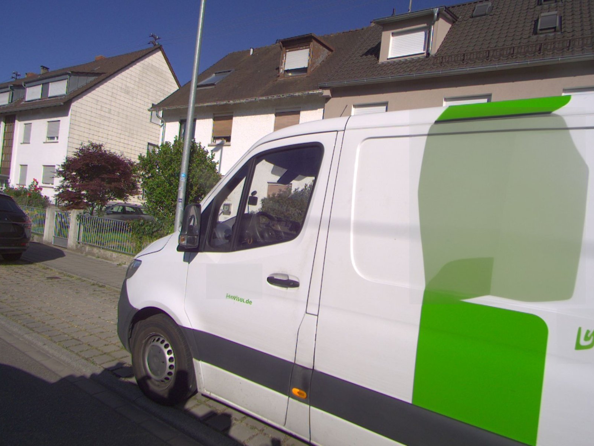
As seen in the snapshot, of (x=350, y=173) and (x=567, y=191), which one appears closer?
(x=567, y=191)

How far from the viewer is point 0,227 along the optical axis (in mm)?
7075

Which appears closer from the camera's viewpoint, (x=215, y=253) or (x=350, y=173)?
(x=350, y=173)

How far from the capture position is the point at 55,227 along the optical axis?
11077 millimetres

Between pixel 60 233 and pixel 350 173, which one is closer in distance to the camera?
pixel 350 173

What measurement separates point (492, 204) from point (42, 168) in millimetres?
28253

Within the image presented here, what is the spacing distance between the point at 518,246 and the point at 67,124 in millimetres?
26121

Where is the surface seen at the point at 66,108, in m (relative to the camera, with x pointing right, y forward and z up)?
(-14.13, 22.57, 6.73)

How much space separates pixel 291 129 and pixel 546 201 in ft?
4.90

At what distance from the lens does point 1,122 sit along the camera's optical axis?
27163 millimetres

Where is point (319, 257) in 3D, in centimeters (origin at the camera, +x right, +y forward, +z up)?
(13, 219, -20)

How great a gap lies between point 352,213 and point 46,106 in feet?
86.6

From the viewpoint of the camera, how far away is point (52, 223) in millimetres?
11044

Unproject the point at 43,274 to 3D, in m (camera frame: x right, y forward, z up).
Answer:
(-4.91, 7.05, -0.95)

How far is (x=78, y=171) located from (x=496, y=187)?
48.8 feet

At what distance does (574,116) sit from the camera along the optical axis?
5.38 feet

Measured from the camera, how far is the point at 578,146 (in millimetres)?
1635

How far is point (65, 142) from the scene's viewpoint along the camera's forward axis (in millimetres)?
22372

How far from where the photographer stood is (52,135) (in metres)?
23.4

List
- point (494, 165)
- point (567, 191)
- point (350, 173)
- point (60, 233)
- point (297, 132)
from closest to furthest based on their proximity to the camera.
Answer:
1. point (567, 191)
2. point (494, 165)
3. point (350, 173)
4. point (297, 132)
5. point (60, 233)

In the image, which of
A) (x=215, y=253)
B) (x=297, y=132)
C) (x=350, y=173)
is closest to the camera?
(x=350, y=173)

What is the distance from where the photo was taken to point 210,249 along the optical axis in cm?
267

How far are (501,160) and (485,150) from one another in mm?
88
